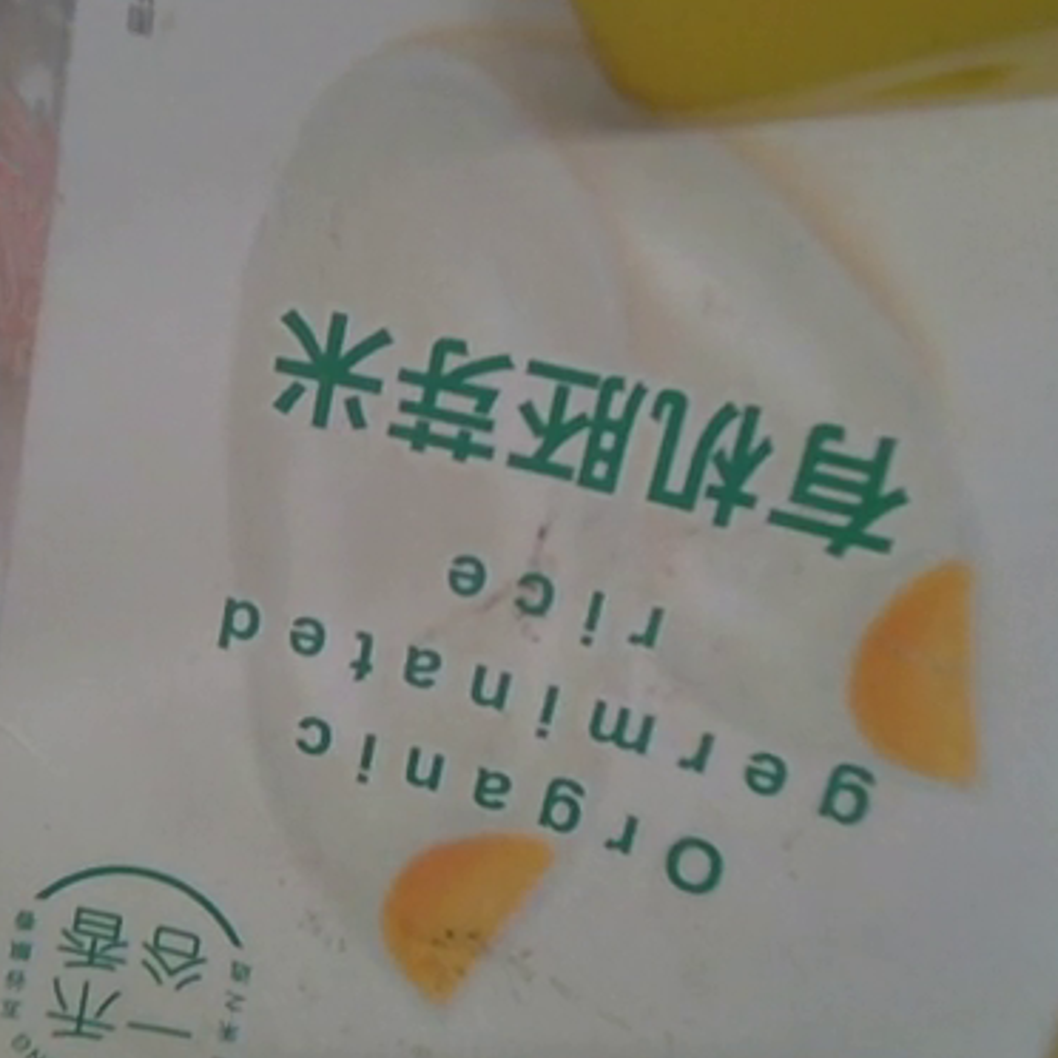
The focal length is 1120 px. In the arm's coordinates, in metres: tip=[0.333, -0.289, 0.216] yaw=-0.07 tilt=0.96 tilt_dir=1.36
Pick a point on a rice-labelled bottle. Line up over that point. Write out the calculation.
Rice-labelled bottle: at (578, 629)
Spot straight below the gripper: (400, 997)
Error right in the picture: about 0.000 m
Error up in the picture: about 0.012 m
Picture right, in the arm's axes = (cos(yaw), sin(yaw)) = (cos(-0.07), sin(-0.07)) = (0.998, -0.070)
Picture up, in the arm's axes = (-sin(yaw), cos(yaw)) = (0.070, 0.998)
Move = error right * picture right + error up * picture up = 0.000 * (0.998, -0.070) + 0.012 * (0.070, 0.998) = (0.001, 0.012) m
Target = tip + move = (0.333, -0.289) + (0.001, 0.012) = (0.334, -0.277) m
Length of the move = sqrt(0.001^2 + 0.012^2) = 0.012 m
Lined up before moving (within 0.02 m)? 0.012 < 0.02, so yes
